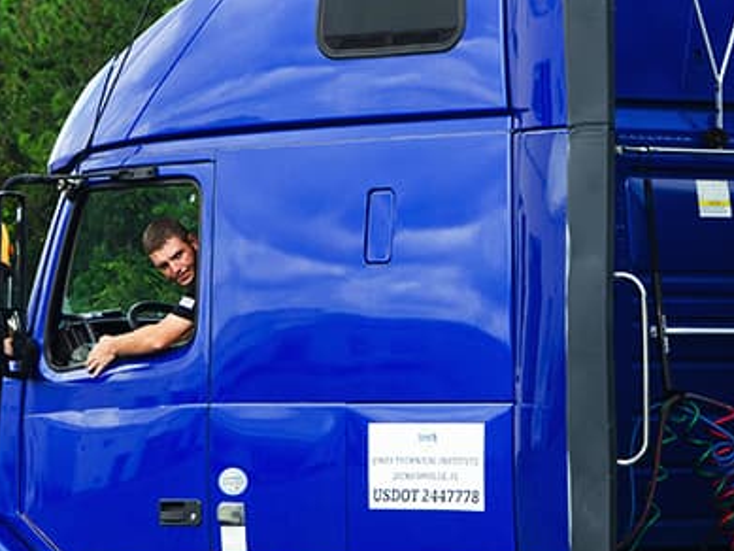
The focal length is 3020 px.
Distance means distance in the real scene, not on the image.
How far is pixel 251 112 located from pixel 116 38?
42406 mm

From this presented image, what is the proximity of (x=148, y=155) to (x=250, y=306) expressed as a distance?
0.81 meters

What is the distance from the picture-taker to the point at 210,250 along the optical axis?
34.6 feet

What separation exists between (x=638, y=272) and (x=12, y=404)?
2.64 metres

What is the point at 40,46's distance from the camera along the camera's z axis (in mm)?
54299

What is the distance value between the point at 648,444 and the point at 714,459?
245mm

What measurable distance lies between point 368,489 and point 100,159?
1.85 m

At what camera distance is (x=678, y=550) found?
979cm

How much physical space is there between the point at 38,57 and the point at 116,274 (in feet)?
146

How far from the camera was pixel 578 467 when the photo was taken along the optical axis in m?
9.42

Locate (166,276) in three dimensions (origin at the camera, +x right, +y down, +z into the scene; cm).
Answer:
(-71, 0, 1072)

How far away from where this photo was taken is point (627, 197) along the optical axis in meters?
9.61

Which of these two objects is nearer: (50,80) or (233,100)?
(233,100)

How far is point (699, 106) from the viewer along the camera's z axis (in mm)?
9788

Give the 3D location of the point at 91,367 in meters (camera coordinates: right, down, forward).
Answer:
(-0.98, 0.33, 10.78)

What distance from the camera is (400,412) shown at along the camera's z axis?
9.88 m

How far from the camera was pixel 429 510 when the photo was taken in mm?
9790

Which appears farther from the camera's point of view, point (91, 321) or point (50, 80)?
point (50, 80)

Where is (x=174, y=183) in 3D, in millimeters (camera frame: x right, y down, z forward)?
(-685, -326, 10753)

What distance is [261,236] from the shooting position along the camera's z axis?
10.4 metres

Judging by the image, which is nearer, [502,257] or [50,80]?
[502,257]
